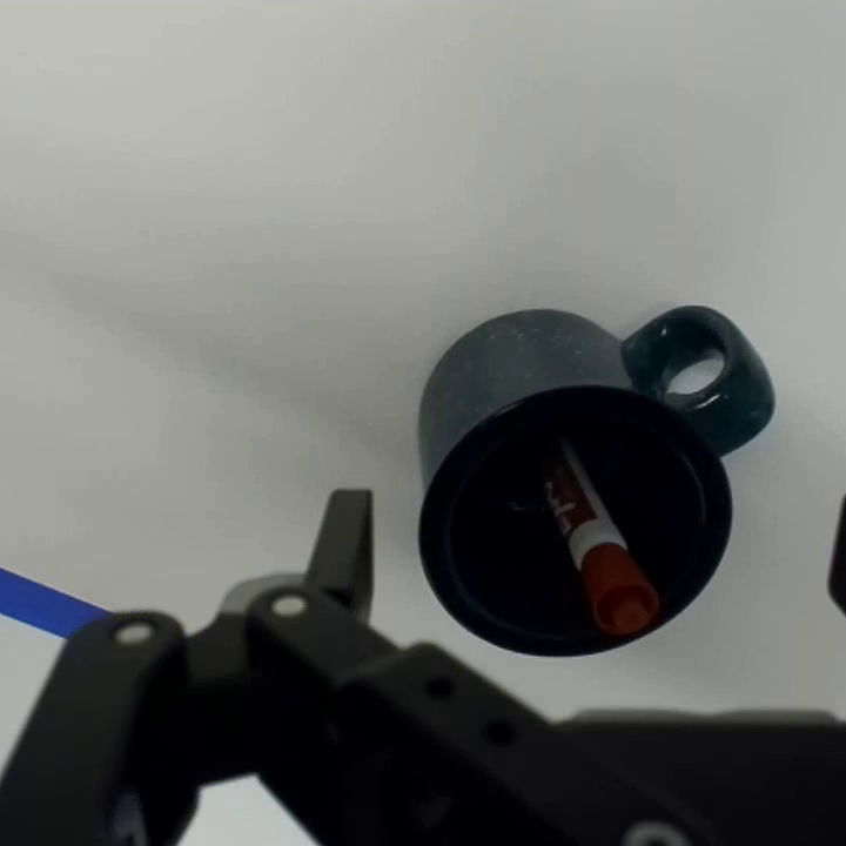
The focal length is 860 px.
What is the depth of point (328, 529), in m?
0.139
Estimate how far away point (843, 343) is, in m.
0.352
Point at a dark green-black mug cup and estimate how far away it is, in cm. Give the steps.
Position in the image: (538, 383)
Opposite edges: (426, 482), (727, 479)
Size in pixels = √((727 − 426)² + (482 − 479)²) = 301 px
Physical size ≈ 9.6 cm
Distance from the camera = focal length × physical size ÷ size in pixels = 860 × 9.6 ÷ 301 = 27.4 cm
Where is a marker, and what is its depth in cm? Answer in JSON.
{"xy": [616, 585], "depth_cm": 24.5}
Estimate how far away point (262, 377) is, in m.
0.343
